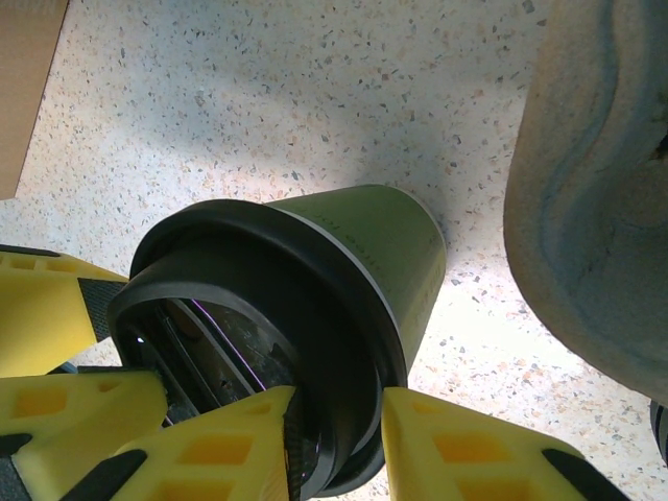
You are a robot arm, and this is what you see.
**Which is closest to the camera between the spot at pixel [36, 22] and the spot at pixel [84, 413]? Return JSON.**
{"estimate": "spot at pixel [84, 413]"}

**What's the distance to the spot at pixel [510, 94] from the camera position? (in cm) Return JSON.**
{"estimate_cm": 15.8}

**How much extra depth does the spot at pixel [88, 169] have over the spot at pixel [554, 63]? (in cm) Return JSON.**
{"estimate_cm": 22.5}

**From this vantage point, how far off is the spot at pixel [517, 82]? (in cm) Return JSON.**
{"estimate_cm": 15.6}

